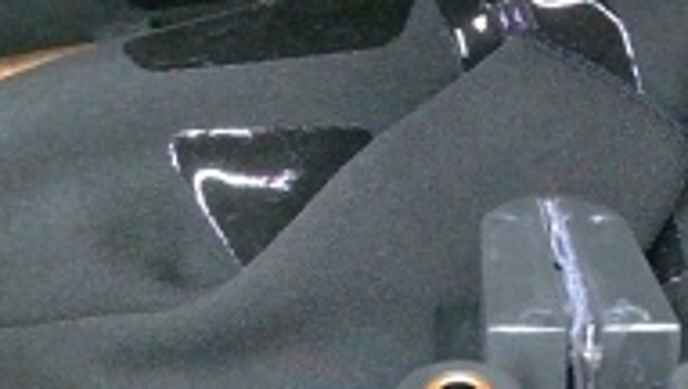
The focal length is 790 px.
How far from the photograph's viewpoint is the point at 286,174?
0.15 metres

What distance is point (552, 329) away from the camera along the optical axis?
0.07m

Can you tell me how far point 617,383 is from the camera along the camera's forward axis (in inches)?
2.82

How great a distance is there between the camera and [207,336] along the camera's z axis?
0.13 metres
